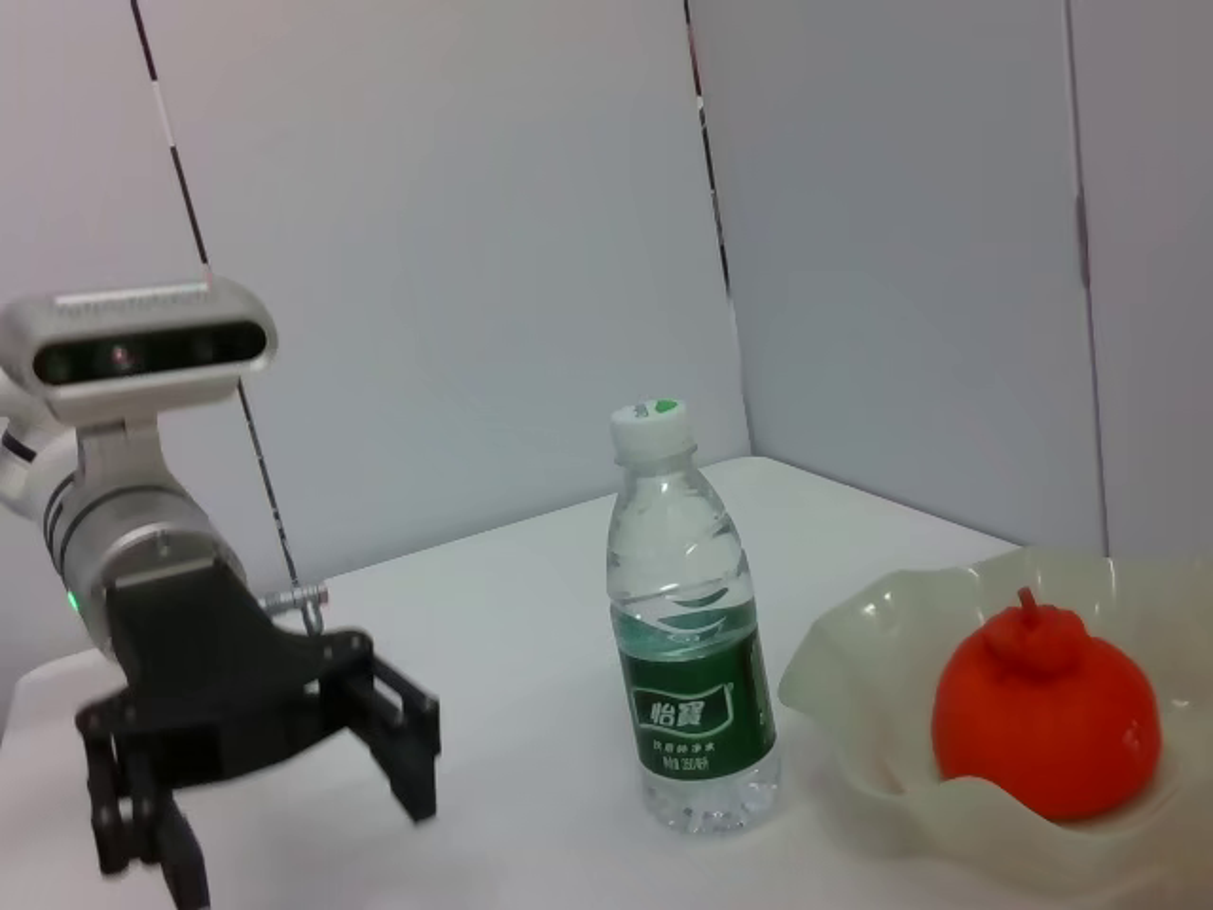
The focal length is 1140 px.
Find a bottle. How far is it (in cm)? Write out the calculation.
Position in the image: (688, 656)
Endpoints: (648, 401), (720, 833)
Apparent size = sqrt((720 - 648)^2 + (833 - 401)^2) = 438 px
Real size ≈ 18.0 cm
Distance = focal length * real size / apparent size = 1140 * 18.0 / 438 = 46.8 cm
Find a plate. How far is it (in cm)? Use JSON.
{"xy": [891, 740], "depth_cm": 49.6}
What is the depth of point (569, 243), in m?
0.91
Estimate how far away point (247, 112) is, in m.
0.80
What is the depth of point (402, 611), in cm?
78.5
